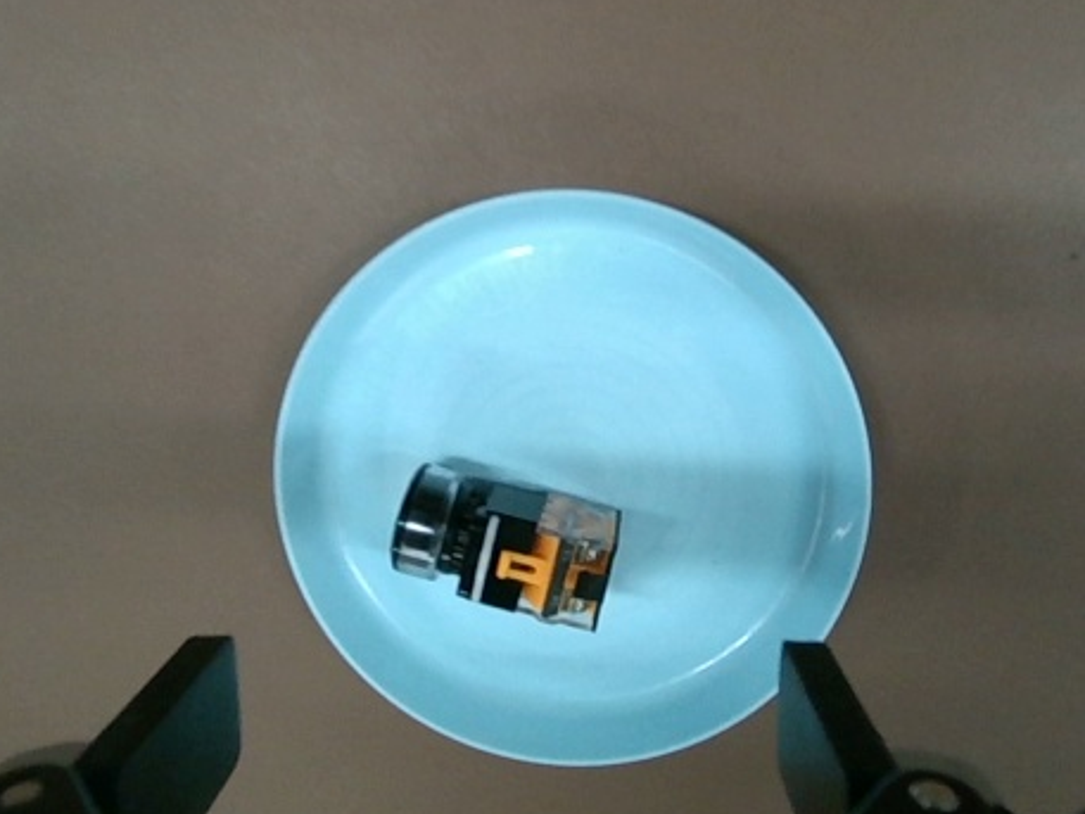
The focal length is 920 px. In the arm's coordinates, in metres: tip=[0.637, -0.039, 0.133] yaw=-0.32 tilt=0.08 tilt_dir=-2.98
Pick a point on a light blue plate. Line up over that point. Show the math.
Light blue plate: at (570, 478)
Where the gripper would land: (563, 481)
Error right in the image ≈ 0.003 m
Error up in the image ≈ 0.001 m
Image right, in the arm's axes = (cos(yaw), sin(yaw)) = (cos(-0.32), sin(-0.32)) = (0.949, -0.315)
Image up, in the arm's axes = (-sin(yaw), cos(yaw)) = (0.315, 0.949)
Move = error right × image right + error up × image up = 0.003 × (0.949, -0.315) + 0.001 × (0.315, 0.949) = (0.003, 0.000) m
Goal = tip + move = (0.637, -0.039) + (0.003, 0.000) = (0.640, -0.039) m
Length of the move = √(0.003² + 0.000²) = 0.003 m
Lined up before moving (within 0.02 m)? 0.003 < 0.02, so yes
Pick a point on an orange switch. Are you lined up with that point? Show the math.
Orange switch: at (514, 563)
Where the gripper would land: (563, 481)
Error right in the image ≈ -0.012 m
Error up in the image ≈ -0.017 m
Image right, in the arm's axes = (cos(yaw), sin(yaw)) = (cos(-0.32), sin(-0.32)) = (0.949, -0.315)
Image up, in the arm's axes = (-sin(yaw), cos(yaw)) = (0.315, 0.949)
Move = error right × image right + error up × image up = -0.012 × (0.949, -0.315) + (-0.017) × (0.315, 0.949) = (-0.017, -0.012) m
Goal = tip + move = (0.637, -0.039) + (-0.017, -0.012) = (0.620, -0.051) m
Length of the move = √((-0.017)² + (-0.012)²) = 0.021 m
Lined up (within 0.02 m)? 0.021 ≥ 0.02, so no
